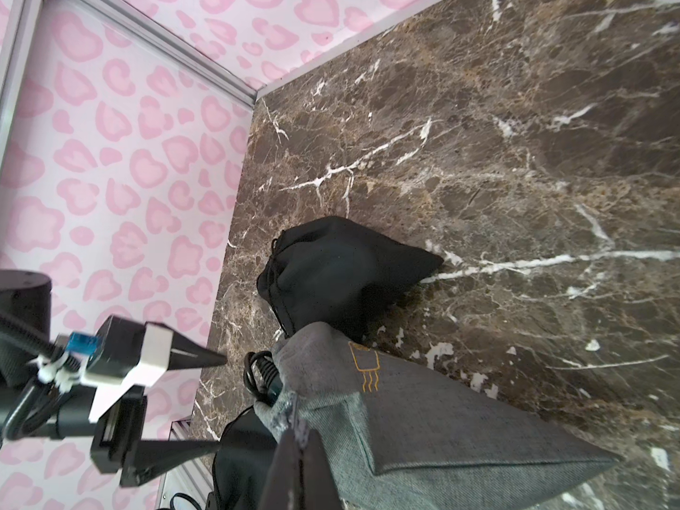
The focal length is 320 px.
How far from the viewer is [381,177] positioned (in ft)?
1.376

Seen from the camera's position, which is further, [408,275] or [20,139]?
[20,139]

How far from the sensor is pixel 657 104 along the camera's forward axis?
266 mm

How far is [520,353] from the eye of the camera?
0.941 ft

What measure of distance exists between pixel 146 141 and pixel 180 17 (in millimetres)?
217

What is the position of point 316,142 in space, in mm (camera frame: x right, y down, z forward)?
(-41, -170, 520)

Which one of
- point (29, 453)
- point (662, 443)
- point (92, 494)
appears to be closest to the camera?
point (662, 443)

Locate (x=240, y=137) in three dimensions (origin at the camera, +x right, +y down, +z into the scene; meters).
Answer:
(-0.242, -0.263, 0.746)

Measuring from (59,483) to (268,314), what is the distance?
51.4 centimetres

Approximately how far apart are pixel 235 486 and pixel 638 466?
0.380 m

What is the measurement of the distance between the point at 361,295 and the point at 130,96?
0.588 m

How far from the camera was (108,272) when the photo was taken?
22.11 inches

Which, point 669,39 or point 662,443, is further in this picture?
point 669,39

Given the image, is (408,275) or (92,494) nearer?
(408,275)

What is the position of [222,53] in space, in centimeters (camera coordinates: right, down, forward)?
(-23.9, -37.9, 62.4)

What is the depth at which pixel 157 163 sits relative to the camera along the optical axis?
24.11 inches

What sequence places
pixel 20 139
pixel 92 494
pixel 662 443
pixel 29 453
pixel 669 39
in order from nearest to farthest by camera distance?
pixel 662 443, pixel 669 39, pixel 20 139, pixel 29 453, pixel 92 494

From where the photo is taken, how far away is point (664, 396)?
9.19 inches

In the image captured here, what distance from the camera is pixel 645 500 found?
0.751 ft

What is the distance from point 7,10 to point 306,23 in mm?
462

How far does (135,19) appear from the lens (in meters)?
0.540

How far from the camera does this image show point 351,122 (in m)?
0.475

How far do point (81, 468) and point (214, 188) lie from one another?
598mm
